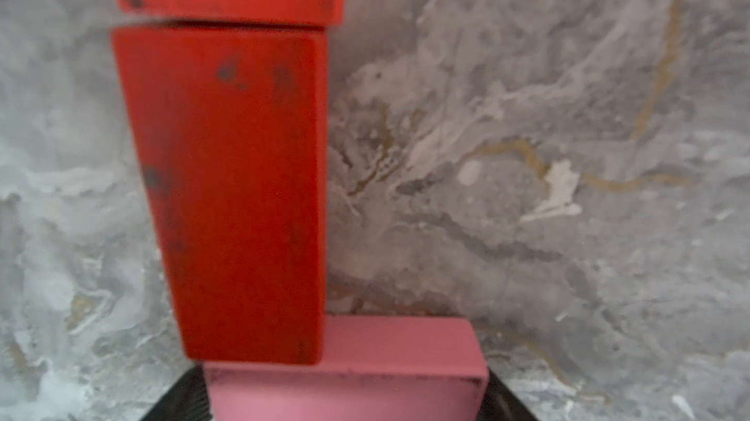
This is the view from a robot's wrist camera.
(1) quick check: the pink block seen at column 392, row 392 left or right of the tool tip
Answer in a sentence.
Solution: In this image, the pink block seen at column 392, row 392 sits on the gripper's right.
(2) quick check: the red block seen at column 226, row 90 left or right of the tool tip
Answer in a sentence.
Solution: In this image, the red block seen at column 226, row 90 sits on the gripper's left.
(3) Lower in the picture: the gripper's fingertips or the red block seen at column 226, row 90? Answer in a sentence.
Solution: The gripper's fingertips are lower in the picture.
